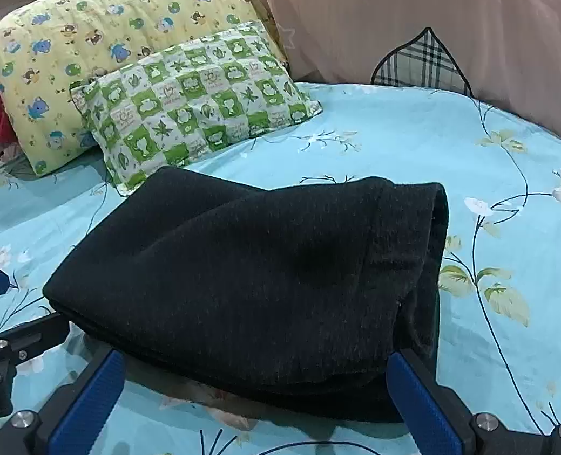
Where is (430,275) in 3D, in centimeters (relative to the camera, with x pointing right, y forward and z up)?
(7.9, 16.1, -2.4)

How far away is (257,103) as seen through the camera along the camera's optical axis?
1.599 ft

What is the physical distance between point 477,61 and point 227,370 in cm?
51.7

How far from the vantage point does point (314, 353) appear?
0.14m

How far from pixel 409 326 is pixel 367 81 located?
0.52 metres

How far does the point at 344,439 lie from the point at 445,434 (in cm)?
9.9

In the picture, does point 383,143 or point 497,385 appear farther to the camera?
point 383,143

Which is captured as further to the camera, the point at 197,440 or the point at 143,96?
the point at 143,96

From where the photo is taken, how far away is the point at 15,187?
40.9cm

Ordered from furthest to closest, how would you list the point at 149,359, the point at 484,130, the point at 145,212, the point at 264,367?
the point at 484,130 → the point at 145,212 → the point at 149,359 → the point at 264,367

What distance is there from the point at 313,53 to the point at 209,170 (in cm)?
34.3

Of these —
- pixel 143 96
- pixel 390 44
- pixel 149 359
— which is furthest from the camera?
pixel 390 44

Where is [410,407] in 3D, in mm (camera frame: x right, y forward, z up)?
(43, 89, -56)

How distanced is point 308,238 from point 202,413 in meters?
0.12

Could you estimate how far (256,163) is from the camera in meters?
0.42

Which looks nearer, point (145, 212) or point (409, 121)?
point (145, 212)

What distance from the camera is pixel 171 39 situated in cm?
50.1

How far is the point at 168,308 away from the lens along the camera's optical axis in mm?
168

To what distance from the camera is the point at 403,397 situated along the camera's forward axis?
0.311 ft

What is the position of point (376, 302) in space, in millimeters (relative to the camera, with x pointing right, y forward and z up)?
(41, 134, -31)

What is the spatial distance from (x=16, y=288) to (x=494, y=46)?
69.0 cm

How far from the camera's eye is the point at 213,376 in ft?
0.52

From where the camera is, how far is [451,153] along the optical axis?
1.228 feet
